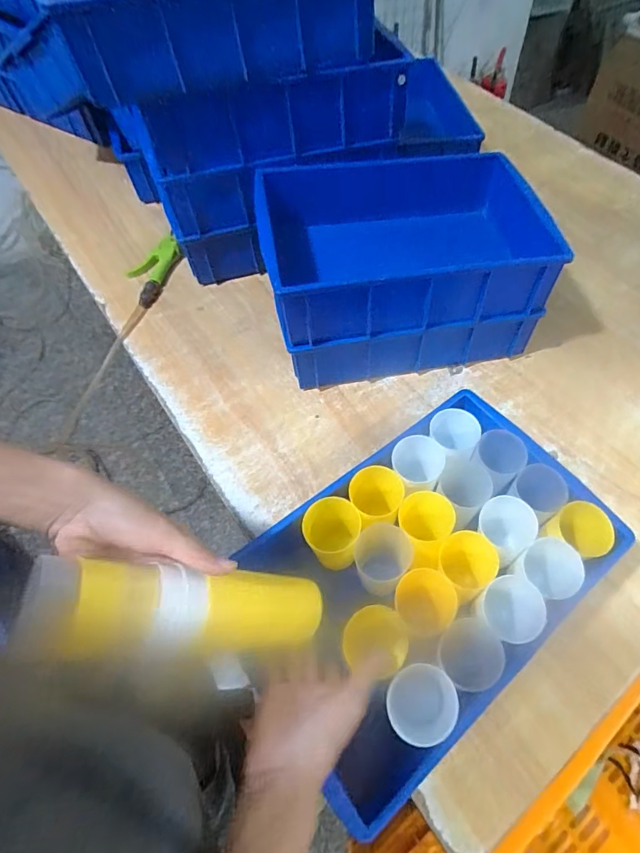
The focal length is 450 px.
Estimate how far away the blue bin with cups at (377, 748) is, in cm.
53.0
